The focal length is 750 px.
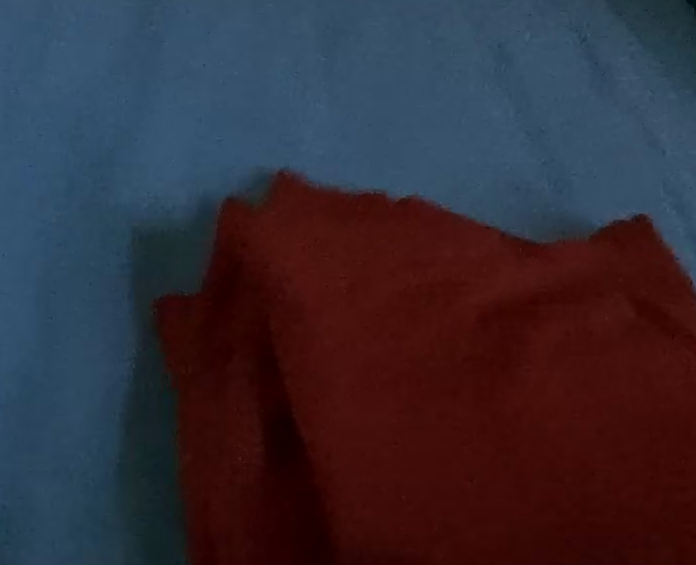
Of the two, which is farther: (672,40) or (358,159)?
(672,40)

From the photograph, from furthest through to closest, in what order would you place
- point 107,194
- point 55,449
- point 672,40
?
point 672,40
point 107,194
point 55,449

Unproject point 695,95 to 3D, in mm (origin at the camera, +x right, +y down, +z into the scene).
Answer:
(302, -173, 583)

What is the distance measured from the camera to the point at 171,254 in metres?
0.233

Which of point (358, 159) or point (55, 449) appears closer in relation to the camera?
point (55, 449)

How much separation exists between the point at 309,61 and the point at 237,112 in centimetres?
6.4

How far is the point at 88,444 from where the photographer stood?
0.184 metres

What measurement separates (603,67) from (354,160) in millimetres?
304

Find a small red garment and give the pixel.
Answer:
[440, 438]

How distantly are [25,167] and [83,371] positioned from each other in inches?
3.17

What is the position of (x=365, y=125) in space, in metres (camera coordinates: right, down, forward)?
(0.007, -0.069, 0.317)

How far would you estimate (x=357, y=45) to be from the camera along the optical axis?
363 millimetres

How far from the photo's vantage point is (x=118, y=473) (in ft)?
0.598

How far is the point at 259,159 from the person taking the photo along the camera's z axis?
0.902 feet

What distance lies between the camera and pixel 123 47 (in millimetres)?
289

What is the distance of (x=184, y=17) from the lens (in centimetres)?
32.2

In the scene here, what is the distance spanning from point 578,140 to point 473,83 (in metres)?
0.070

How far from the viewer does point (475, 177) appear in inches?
12.87
